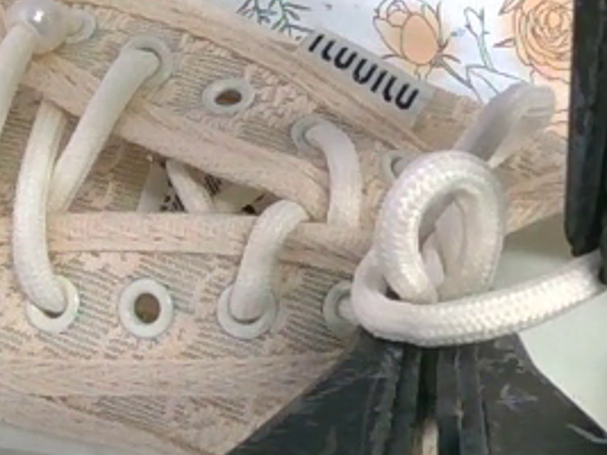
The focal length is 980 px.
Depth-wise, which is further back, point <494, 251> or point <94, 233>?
point <94, 233>
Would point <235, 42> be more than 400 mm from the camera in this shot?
no
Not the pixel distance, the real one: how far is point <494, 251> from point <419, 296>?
16 mm
